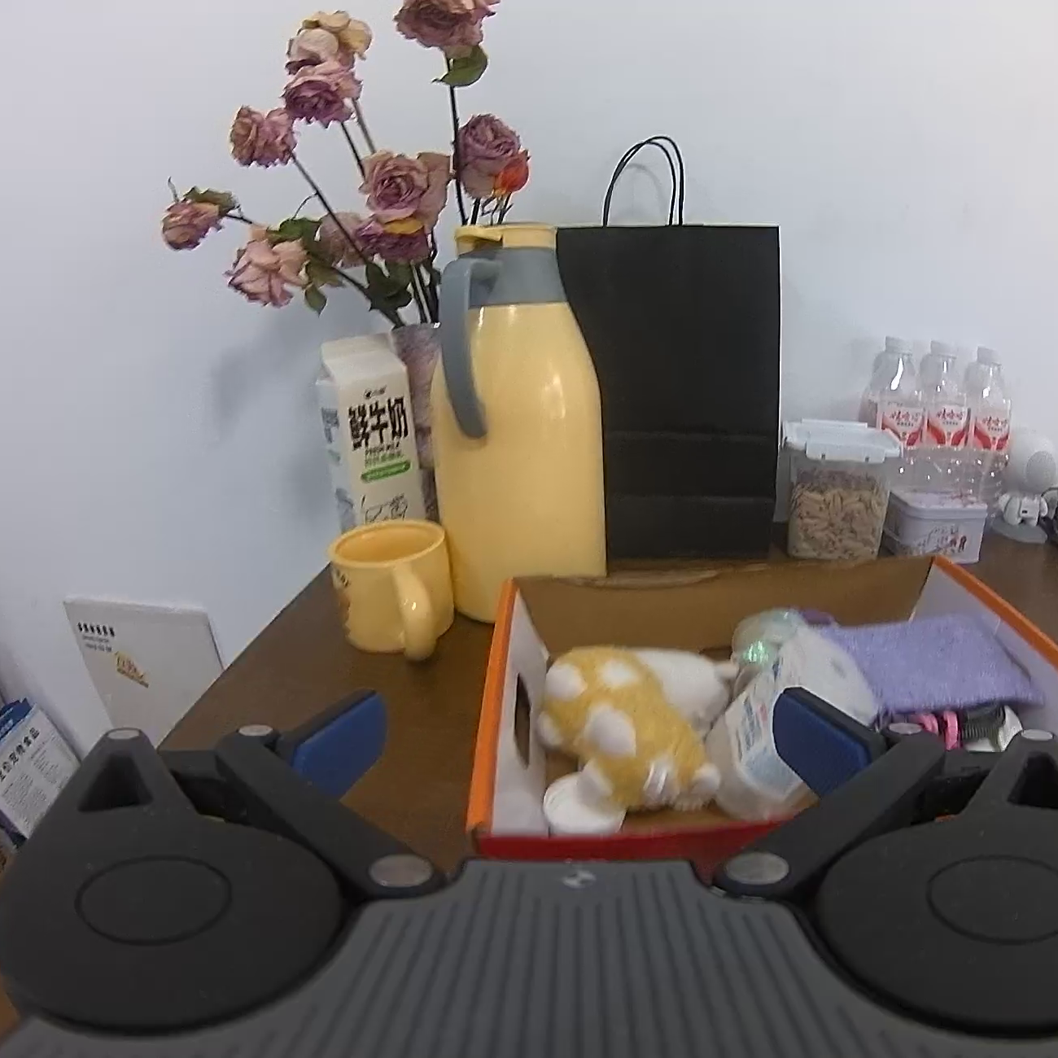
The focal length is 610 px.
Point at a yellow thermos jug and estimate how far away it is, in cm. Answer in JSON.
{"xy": [513, 440], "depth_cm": 43.3}
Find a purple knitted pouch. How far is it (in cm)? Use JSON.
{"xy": [936, 668], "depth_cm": 29.8}
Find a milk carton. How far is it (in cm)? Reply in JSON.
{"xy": [370, 440], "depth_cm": 52.4}
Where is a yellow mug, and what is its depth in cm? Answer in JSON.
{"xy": [395, 587], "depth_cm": 41.2}
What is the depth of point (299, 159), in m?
0.581
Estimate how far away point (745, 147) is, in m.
0.544
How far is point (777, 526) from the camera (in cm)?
63.2
